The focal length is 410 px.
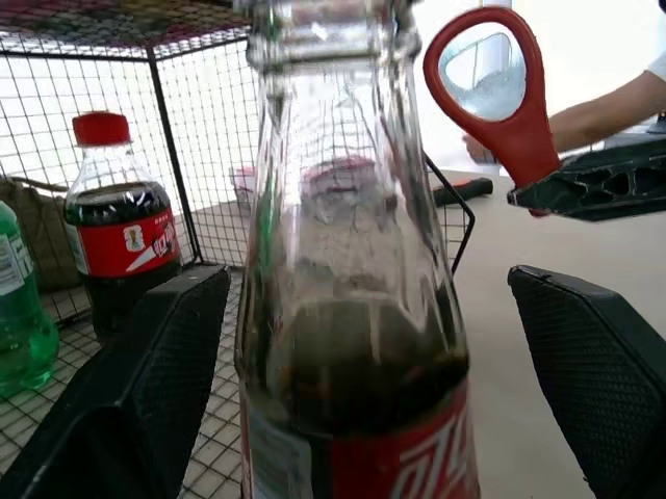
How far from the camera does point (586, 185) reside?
15.5 centimetres

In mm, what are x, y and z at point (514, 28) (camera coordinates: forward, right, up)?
(161, 72, 87)

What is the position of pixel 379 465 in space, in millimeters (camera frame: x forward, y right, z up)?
(68, 8, -36)

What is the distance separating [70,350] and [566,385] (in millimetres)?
310

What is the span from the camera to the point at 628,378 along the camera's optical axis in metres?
0.061

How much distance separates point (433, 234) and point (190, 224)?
399 millimetres

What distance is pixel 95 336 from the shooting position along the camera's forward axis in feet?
0.980

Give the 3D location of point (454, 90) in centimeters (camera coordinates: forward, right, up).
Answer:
(17.4, 5.2, 6.7)

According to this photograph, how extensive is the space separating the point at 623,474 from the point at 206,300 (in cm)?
7.6

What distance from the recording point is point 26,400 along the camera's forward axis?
238 mm

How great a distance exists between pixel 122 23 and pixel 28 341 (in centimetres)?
19.7

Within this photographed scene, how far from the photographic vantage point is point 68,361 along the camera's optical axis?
10.68 inches

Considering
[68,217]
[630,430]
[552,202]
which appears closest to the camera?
[630,430]

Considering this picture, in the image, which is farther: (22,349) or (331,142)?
(22,349)

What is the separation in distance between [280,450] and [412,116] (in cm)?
6.6

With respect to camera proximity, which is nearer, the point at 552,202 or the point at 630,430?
the point at 630,430

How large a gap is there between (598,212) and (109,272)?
0.248 metres

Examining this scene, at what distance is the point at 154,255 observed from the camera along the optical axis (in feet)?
0.816

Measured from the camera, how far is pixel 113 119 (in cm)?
23.5

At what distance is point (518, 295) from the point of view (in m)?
0.093

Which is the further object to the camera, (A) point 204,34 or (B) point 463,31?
(A) point 204,34

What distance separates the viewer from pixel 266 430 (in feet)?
0.233

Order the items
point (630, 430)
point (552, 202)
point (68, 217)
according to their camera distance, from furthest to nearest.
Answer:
point (68, 217), point (552, 202), point (630, 430)
